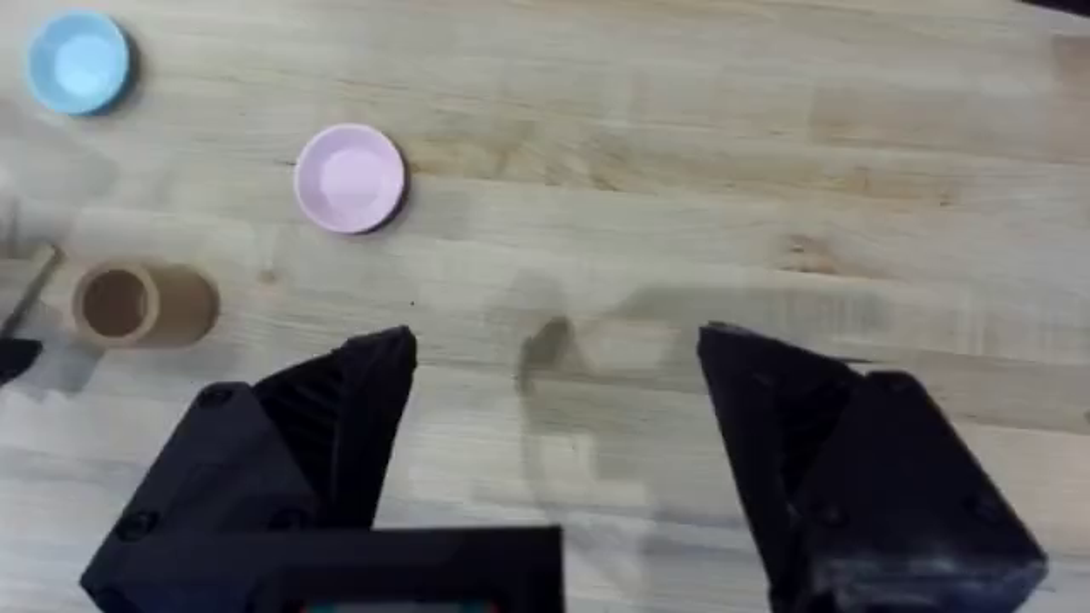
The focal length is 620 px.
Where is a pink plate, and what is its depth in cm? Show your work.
Pixel: (349, 169)
Endpoints: (295, 178), (404, 178)
Size in pixels = 404 - 295 = 109 px
Physical size ~ 7.9 cm
Distance = focal length * physical size / size in pixels = 620 * 7.9 / 109 = 44.9 cm
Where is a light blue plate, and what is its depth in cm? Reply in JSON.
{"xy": [77, 57], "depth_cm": 46.9}
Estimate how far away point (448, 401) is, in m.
0.440
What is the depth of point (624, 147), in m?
0.445
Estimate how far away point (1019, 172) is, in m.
0.428
